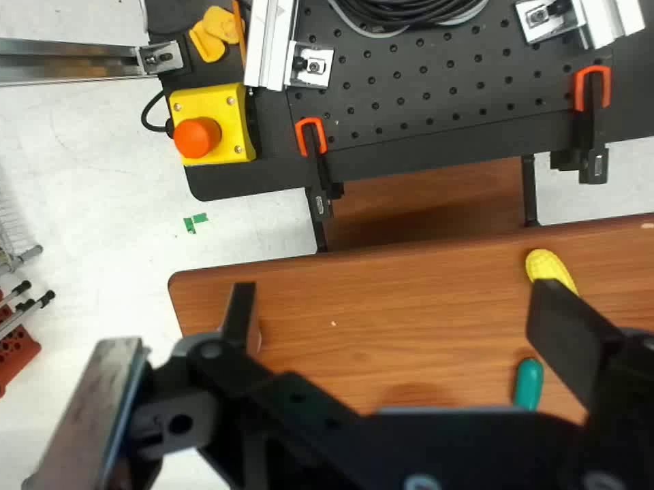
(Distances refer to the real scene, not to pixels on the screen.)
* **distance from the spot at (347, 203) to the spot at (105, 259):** 81 centimeters
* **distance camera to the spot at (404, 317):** 57 centimeters
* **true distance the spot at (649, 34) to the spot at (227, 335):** 52 centimeters
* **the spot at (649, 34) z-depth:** 47 centimeters
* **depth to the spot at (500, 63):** 50 centimeters
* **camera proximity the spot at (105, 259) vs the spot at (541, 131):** the spot at (541, 131)
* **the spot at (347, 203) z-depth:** 130 centimeters
